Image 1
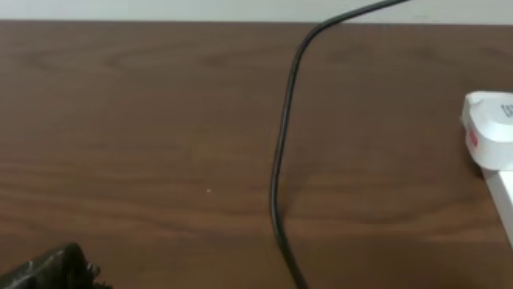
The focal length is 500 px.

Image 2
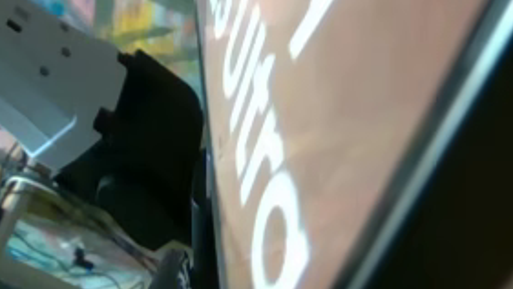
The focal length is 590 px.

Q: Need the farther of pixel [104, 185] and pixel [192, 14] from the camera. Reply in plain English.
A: pixel [192, 14]
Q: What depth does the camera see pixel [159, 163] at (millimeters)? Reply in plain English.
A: About 334 mm.
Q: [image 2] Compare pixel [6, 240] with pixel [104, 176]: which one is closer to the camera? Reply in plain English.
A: The closer one is pixel [104, 176].
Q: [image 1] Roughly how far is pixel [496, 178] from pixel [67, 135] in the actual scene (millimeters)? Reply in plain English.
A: The distance is about 349 mm.
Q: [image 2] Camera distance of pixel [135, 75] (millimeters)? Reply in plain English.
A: Roughly 334 mm from the viewpoint.
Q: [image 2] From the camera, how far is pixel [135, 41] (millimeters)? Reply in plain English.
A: 1240 mm.
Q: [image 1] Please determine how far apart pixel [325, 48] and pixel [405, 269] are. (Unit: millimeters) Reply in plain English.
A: Roughly 308 mm.
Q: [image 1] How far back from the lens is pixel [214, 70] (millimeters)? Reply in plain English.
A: The depth is 526 mm.
